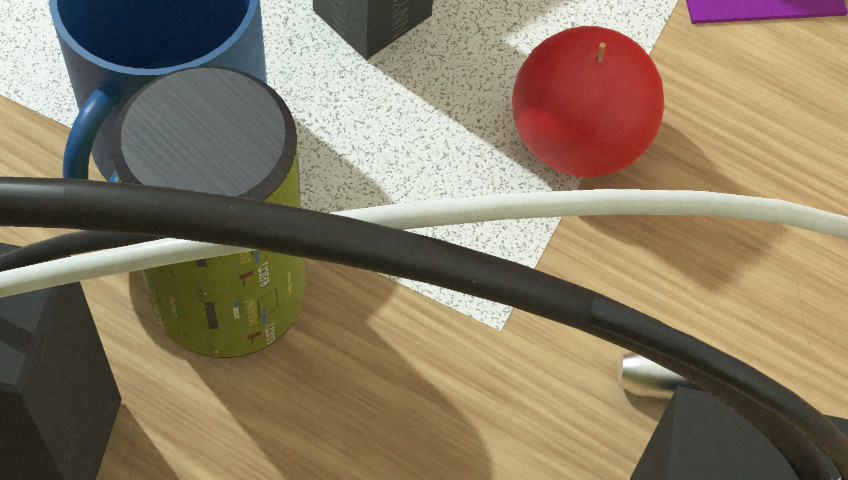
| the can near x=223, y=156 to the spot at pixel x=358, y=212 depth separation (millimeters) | 217 |
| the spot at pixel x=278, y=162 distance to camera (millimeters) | 489 |
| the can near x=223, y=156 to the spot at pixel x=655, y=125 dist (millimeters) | 208 |
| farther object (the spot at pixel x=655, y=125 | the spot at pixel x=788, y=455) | spot at pixel x=655, y=125 |
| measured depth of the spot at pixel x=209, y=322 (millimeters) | 550 |
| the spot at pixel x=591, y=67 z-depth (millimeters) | 590 |
